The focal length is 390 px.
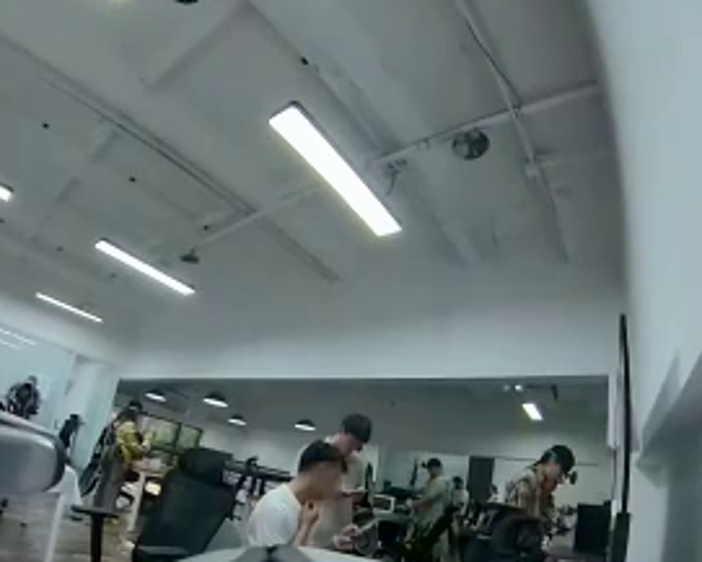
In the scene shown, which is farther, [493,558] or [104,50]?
[104,50]

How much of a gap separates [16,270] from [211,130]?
4477 millimetres

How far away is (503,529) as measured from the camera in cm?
109.2

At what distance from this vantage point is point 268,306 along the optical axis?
16.842 ft

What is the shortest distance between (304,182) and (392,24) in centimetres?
162.5

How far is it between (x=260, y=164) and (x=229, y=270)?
235.3 centimetres

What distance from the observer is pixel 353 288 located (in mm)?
4433

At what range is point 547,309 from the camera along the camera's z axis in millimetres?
3089

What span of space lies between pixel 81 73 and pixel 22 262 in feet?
13.435

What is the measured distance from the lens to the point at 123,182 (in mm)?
3813

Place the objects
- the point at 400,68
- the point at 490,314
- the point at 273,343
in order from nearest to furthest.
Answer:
the point at 400,68 < the point at 490,314 < the point at 273,343

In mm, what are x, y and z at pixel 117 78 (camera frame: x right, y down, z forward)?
(-1627, -1576, 2481)

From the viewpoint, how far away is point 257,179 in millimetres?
3402

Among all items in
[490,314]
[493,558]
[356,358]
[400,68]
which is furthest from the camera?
[356,358]

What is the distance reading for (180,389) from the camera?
5268mm

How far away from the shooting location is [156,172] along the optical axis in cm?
361.4

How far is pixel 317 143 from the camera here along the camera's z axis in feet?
7.088

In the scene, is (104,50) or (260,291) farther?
(260,291)

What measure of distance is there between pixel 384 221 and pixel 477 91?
3.210ft

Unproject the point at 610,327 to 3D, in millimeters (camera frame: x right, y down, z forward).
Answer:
(1934, 277, 2738)

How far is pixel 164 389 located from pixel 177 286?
1.929 m

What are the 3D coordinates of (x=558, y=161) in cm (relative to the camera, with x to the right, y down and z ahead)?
(122.3, -71.9, 226.7)

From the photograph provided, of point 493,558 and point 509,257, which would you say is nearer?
point 493,558
